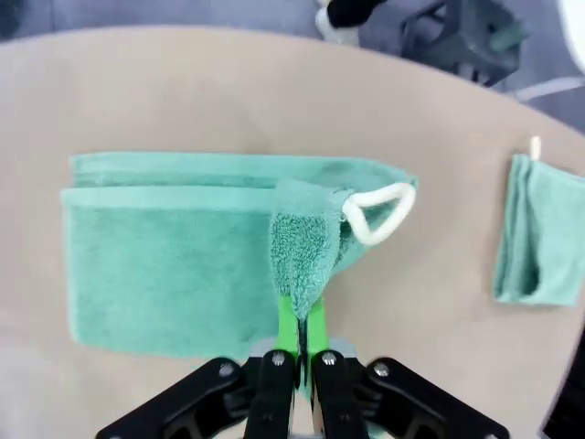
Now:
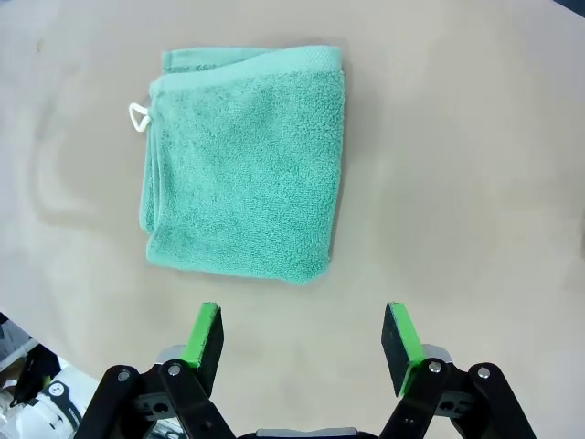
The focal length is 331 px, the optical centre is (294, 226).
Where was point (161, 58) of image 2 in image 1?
[69, 163]
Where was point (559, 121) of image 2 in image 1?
[449, 183]
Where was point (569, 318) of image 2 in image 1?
[482, 341]
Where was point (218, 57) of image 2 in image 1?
[127, 163]
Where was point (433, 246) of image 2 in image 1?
[349, 315]
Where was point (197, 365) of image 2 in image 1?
on the gripper
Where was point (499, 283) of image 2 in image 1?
[412, 331]
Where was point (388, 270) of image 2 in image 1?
hidden
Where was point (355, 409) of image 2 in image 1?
out of view
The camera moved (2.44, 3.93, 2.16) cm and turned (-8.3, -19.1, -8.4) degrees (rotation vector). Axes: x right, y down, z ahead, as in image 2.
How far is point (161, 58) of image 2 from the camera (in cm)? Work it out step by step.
In image 1: (69, 163)
Lens distortion: too large to triangulate
Depth ≈ 27.2 cm
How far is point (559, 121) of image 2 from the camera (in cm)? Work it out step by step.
In image 1: (449, 183)
Lens distortion: too large to triangulate
Depth ≈ 20.7 cm
